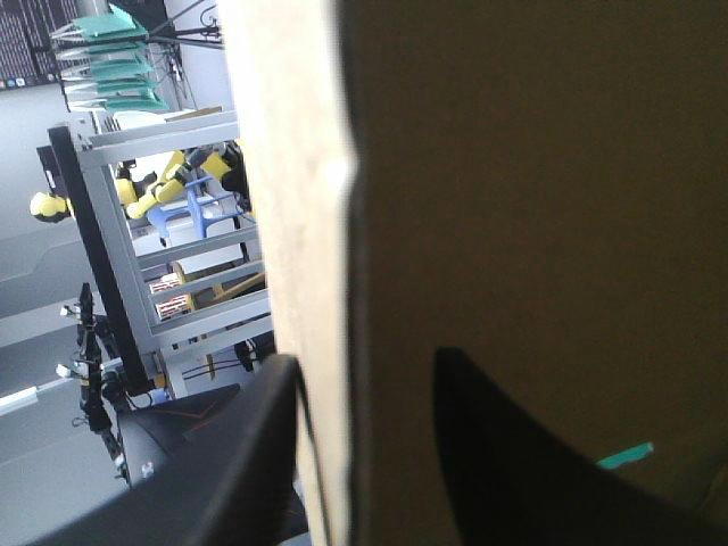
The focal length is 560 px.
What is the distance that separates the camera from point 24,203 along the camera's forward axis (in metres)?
2.671

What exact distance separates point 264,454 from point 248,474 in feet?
0.035

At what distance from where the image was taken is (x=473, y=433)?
89 millimetres

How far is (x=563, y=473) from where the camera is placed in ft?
0.238

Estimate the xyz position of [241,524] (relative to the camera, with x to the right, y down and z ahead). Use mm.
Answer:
(-15, 37, 75)

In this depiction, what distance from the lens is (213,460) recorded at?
0.255 ft

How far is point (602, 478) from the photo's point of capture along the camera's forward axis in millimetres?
72

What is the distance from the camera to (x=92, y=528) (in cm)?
6.2

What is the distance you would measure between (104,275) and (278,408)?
107.1 centimetres

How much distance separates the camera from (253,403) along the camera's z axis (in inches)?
3.69

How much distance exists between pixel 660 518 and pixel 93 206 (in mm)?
1095

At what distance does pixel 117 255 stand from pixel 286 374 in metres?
1.052

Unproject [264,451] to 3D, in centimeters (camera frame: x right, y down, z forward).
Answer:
(-1.5, 3.3, 9.0)

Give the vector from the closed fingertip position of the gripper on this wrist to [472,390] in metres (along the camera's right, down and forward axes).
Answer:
(0.018, -0.007, -0.024)

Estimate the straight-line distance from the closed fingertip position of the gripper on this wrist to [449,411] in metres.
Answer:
0.022

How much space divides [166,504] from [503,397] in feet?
0.178

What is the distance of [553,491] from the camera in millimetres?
68

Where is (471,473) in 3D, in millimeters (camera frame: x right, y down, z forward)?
(18, 37, 92)

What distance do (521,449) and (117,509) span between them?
0.171ft

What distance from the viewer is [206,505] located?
66mm
